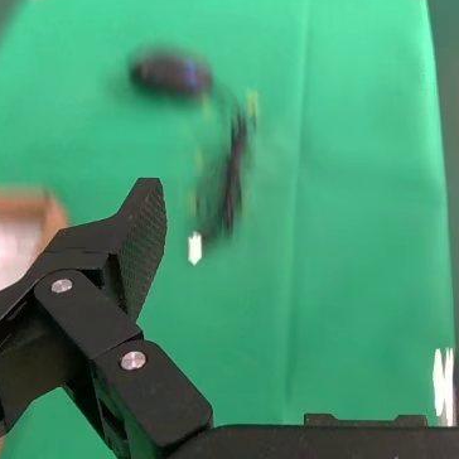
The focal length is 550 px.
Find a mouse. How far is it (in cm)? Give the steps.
Position in the image: (172, 73)
Edges: (131, 65), (212, 78)
Size in pixels = sqrt((212 - 131)**2 + (78 - 65)**2) = 82 px
Physical size ~ 9.9 cm
Depth = focal length * physical size / size in pixels = 550 * 9.9 / 82 = 66.4 cm
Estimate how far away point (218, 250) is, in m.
0.541
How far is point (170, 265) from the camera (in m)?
0.533
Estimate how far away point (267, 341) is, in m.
0.491
